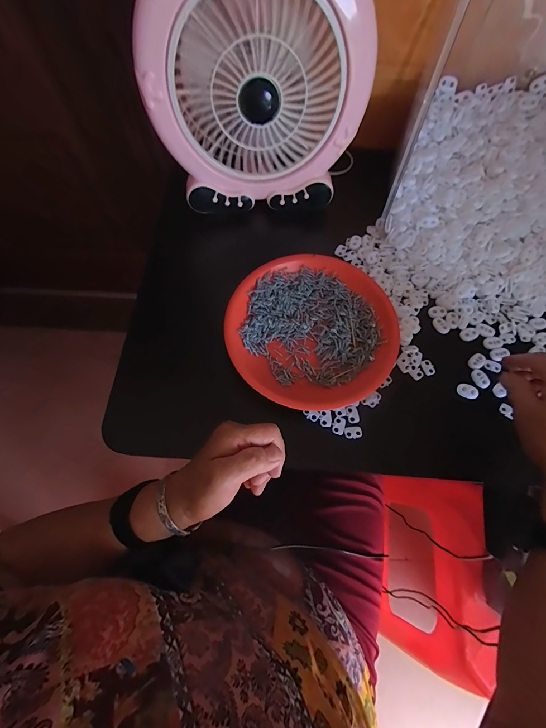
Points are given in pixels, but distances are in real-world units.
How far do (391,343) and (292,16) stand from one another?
0.32 meters

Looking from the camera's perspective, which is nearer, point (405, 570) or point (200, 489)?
point (200, 489)

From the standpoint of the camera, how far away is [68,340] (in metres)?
1.28

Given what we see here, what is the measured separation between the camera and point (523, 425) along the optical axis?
29.1cm

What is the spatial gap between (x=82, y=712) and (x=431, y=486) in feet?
2.16

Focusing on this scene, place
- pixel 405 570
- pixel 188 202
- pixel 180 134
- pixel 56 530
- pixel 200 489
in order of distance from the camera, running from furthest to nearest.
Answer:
pixel 405 570 → pixel 188 202 → pixel 180 134 → pixel 56 530 → pixel 200 489

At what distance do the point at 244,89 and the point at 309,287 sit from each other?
21.5cm

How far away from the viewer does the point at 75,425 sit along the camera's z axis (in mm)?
1313

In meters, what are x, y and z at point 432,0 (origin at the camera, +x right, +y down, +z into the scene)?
(0.179, -0.407, 0.364)

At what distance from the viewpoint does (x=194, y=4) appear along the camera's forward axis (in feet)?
0.94

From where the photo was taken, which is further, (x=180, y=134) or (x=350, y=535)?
(x=350, y=535)

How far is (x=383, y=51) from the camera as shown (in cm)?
40.6

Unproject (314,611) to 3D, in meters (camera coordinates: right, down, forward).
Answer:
(0.045, 0.269, 0.352)

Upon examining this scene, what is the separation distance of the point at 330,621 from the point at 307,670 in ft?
0.42

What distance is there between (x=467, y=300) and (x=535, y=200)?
0.462 feet

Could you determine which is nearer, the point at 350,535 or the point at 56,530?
the point at 56,530

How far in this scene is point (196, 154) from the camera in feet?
1.31

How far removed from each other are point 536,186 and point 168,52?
1.430ft

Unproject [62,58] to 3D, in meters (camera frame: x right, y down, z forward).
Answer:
(-0.354, -0.514, 0.545)

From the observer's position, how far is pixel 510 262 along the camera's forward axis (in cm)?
40.7

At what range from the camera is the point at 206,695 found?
20.6 cm

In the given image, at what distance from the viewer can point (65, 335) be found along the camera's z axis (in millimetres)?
1291

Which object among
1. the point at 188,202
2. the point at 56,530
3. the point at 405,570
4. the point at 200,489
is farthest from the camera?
the point at 405,570
